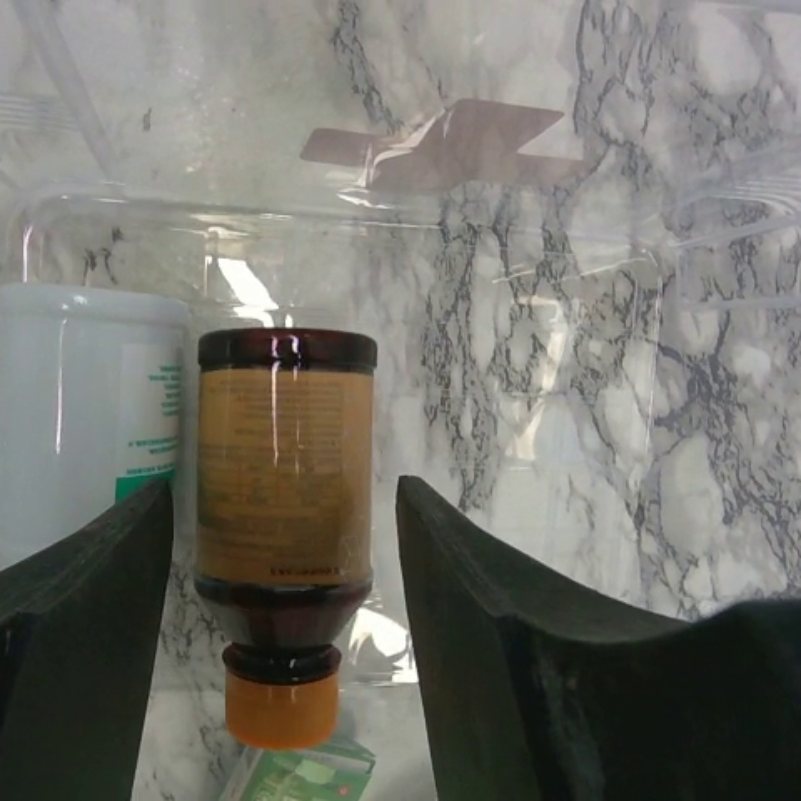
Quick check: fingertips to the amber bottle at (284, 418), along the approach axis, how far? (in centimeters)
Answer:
1.3 centimeters
